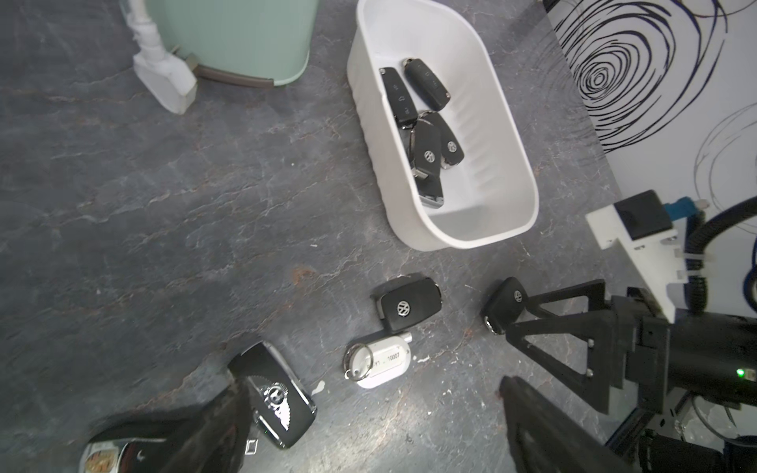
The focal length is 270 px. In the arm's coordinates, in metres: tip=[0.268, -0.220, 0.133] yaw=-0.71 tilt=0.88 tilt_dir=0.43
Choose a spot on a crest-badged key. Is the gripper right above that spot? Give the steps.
Crest-badged key: at (109, 457)
Spot straight below the gripper: (301, 357)
Offset right in the picture ≈ -0.099 m
Offset up in the picture ≈ -0.041 m
Picture right, in the arm's axes = (cos(yaw), sin(yaw)) = (cos(-0.71), sin(-0.71)) = (0.758, -0.652)
Picture up, in the arm's axes = (-sin(yaw), cos(yaw)) = (0.652, 0.758)
Move = offset right · picture right + offset up · picture up = -0.099 · (0.758, -0.652) + (-0.041) · (0.652, 0.758) = (-0.102, 0.033) m
New position = tip + move = (0.268, -0.220) + (-0.102, 0.033) = (0.166, -0.187) m
Length of the move = √((-0.102)² + 0.033²) = 0.107 m
Lined up (within 0.02 m)? 0.107 ≥ 0.02, so no
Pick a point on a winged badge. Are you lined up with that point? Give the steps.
Winged badge: at (277, 399)
Spot straight below the gripper: (301, 357)
Offset right in the picture ≈ -0.017 m
Offset up in the picture ≈ -0.022 m
Picture right, in the arm's axes = (cos(yaw), sin(yaw)) = (cos(-0.71), sin(-0.71)) = (0.758, -0.652)
Picture up, in the arm's axes = (-sin(yaw), cos(yaw)) = (0.652, 0.758)
Move = offset right · picture right + offset up · picture up = -0.017 · (0.758, -0.652) + (-0.022) · (0.652, 0.758) = (-0.027, -0.006) m
New position = tip + move = (0.268, -0.220) + (-0.027, -0.006) = (0.241, -0.226) m
Length of the move = √((-0.027)² + (-0.006)²) = 0.028 m
Lined up (within 0.02 m)? 0.028 ≥ 0.02, so no
